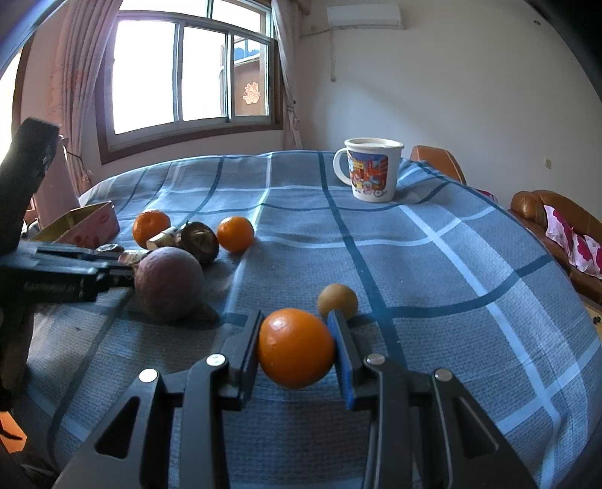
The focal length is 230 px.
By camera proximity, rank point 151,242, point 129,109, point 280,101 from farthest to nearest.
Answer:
point 280,101
point 129,109
point 151,242

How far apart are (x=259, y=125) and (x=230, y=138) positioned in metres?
0.416

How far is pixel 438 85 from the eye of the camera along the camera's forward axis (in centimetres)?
142.8

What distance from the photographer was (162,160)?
1.221 metres

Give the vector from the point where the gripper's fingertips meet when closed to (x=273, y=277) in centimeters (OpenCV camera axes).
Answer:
(-1.7, -2.1, 5.4)

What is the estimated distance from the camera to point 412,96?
1648mm

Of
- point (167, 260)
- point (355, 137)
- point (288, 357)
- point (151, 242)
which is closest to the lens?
point (288, 357)

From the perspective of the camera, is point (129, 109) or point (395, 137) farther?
point (395, 137)

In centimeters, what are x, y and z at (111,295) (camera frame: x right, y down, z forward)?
(-16.7, 3.5, 16.0)

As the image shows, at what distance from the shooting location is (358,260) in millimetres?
204

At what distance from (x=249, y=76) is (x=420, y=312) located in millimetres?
2537

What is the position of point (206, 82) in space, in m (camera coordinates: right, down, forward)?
(-0.696, -1.399, 1.352)

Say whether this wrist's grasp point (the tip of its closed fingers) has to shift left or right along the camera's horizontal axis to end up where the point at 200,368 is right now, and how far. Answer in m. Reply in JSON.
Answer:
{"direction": "left", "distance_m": 0.033}

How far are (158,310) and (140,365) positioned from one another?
3.8 centimetres

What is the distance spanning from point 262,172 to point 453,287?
381mm

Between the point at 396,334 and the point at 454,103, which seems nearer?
the point at 396,334

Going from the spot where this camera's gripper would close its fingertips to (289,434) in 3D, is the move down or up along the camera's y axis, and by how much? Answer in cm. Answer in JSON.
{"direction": "down", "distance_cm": 4.5}

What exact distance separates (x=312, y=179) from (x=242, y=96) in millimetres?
2060

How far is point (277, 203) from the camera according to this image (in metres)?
0.333

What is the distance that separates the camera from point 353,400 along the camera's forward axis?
0.062m

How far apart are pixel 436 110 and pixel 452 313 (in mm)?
2436

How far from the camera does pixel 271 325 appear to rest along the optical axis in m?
0.093

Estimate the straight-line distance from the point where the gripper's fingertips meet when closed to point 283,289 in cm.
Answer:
4.6

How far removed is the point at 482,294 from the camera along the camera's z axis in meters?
0.147

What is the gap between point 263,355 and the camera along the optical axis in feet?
0.286

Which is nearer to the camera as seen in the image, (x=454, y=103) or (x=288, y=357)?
(x=288, y=357)

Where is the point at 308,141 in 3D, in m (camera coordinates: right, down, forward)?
(0.177, -1.372, 2.477)
